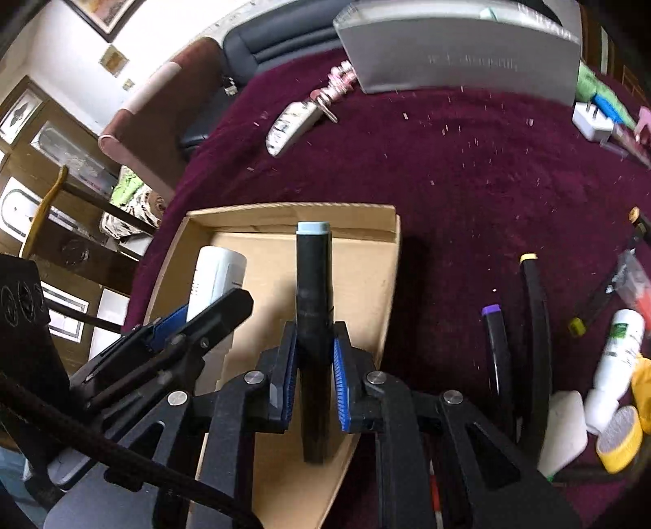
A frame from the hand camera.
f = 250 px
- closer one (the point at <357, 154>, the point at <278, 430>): The point at <278, 430>
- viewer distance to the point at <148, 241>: 176 cm
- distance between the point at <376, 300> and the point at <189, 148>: 128 cm
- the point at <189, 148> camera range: 106 cm
